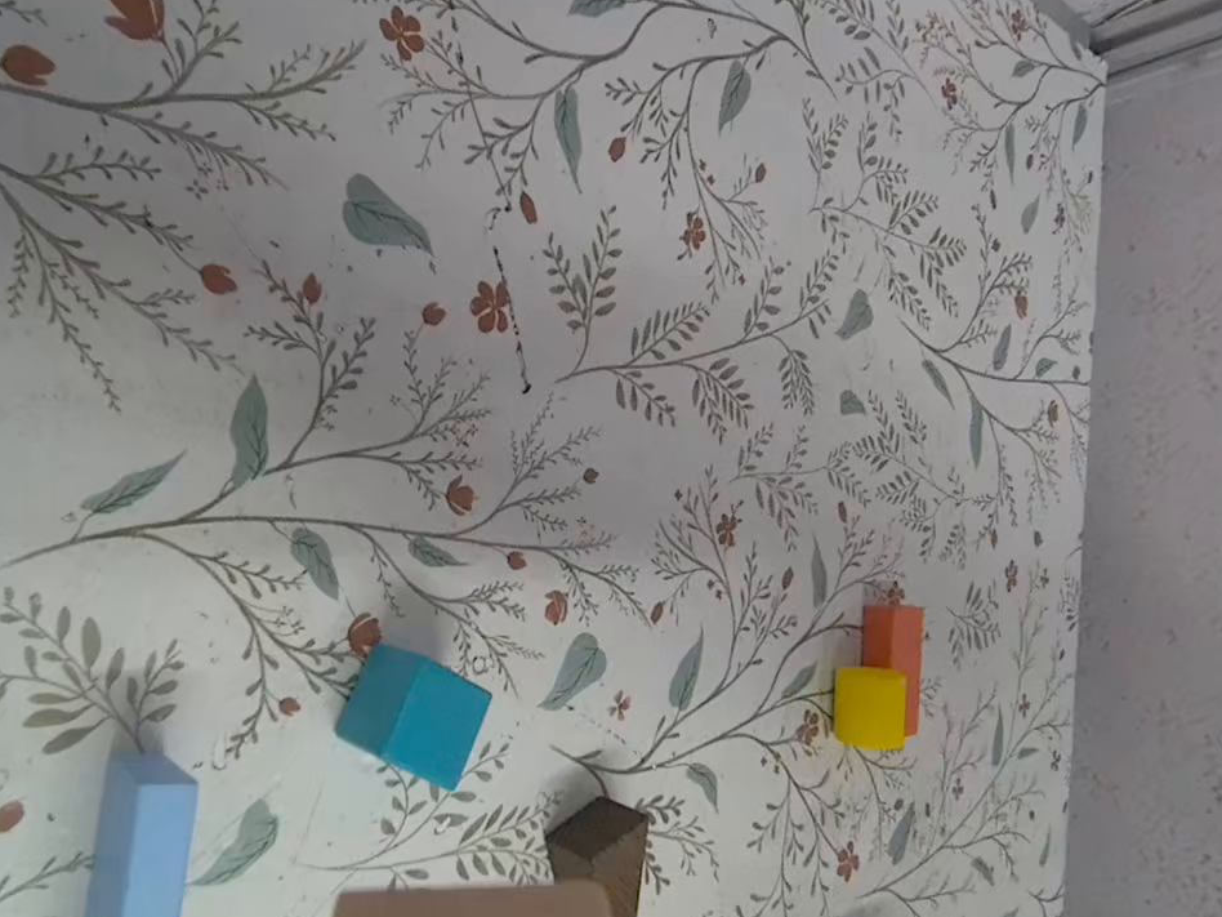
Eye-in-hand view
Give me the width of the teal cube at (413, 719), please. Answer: About 39 millimeters
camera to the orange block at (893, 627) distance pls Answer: About 420 millimeters
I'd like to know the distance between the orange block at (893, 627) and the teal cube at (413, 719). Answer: About 280 millimeters
